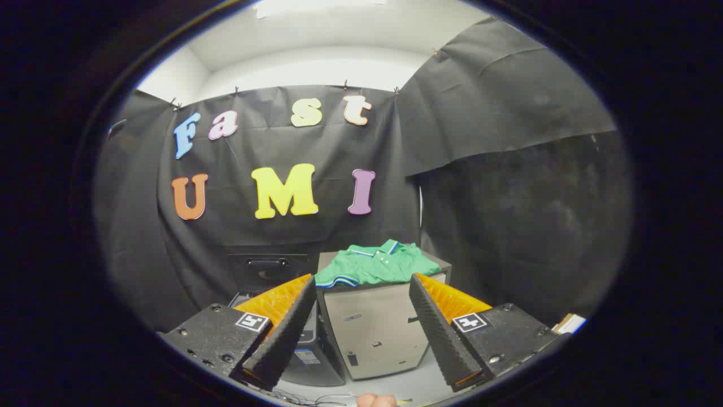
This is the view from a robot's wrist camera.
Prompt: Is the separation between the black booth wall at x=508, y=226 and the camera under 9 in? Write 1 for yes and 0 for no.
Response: 0

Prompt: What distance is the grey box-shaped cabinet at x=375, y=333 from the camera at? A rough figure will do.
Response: 12 in

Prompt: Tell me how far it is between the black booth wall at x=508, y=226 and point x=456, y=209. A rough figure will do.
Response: 11 in

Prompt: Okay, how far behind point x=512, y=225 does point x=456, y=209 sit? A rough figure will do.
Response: 11 in

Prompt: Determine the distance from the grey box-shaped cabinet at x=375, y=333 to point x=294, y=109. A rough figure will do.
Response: 51 in

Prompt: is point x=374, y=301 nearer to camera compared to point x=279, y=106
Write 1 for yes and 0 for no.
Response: 1

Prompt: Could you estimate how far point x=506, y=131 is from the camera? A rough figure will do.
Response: 14 in

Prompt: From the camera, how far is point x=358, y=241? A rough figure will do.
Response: 42 in

